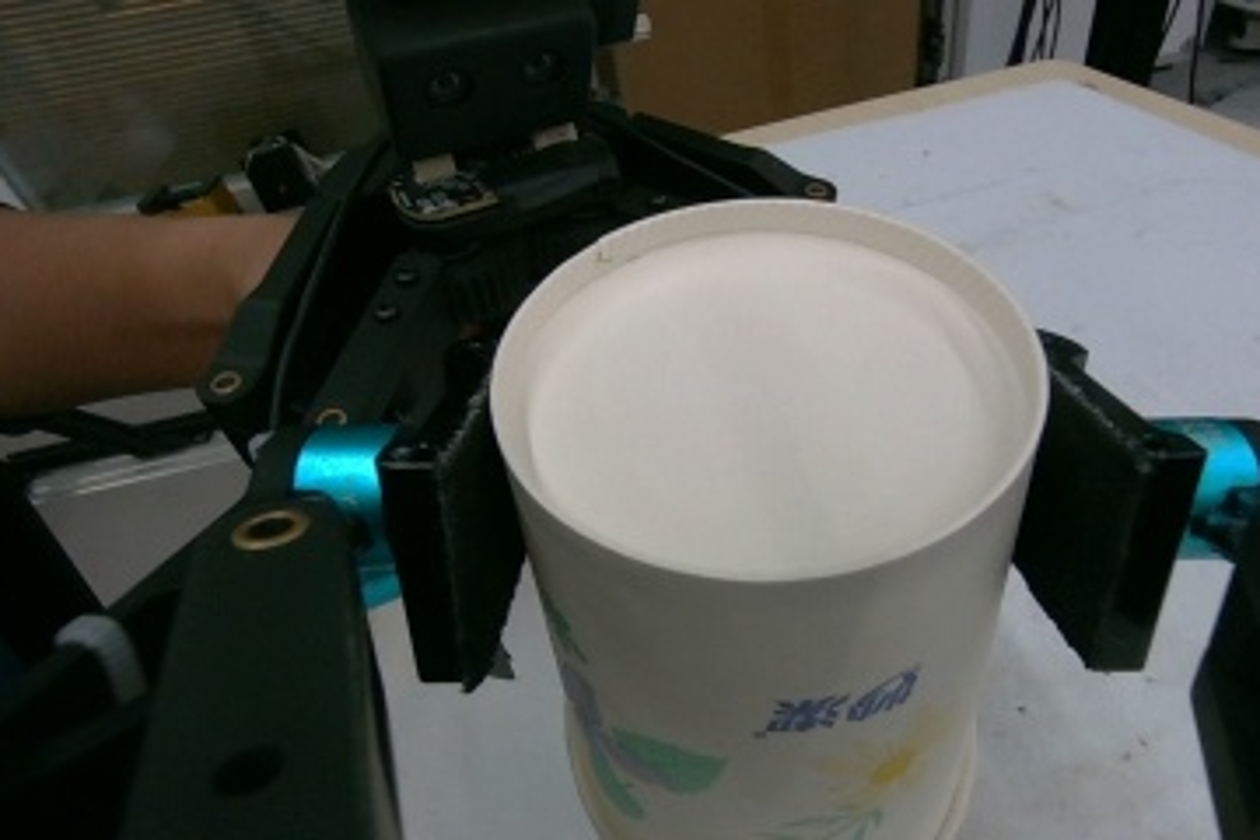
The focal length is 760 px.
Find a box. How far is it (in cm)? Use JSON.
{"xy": [743, 61], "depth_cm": 176.7}
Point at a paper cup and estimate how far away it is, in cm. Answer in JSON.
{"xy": [754, 680], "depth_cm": 7.3}
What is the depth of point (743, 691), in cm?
7.4
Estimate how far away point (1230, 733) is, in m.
0.070
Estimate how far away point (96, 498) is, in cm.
125.6
